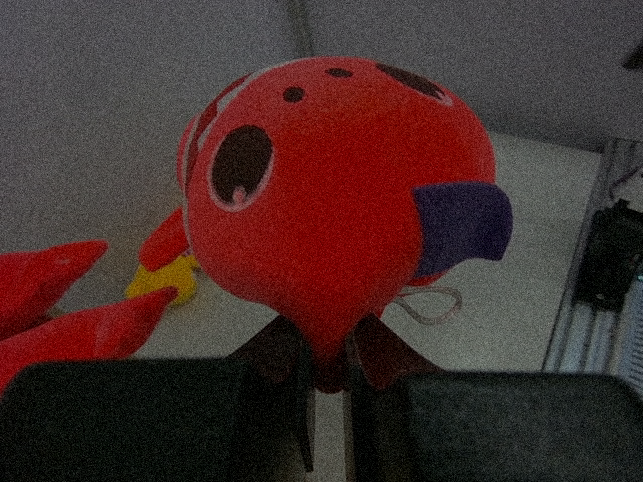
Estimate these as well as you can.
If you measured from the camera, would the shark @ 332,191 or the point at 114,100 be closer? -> the shark @ 332,191
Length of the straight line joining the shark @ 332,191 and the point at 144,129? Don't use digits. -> seventy-two centimetres
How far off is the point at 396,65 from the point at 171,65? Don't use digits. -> fifty-one centimetres
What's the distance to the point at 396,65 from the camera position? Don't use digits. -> ninety-three centimetres
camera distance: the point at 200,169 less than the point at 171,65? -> yes
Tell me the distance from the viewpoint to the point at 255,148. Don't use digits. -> nine centimetres
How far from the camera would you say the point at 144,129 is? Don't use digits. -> seventy centimetres
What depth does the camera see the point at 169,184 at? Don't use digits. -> seventy-nine centimetres
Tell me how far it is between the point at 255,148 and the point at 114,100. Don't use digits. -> sixty-seven centimetres
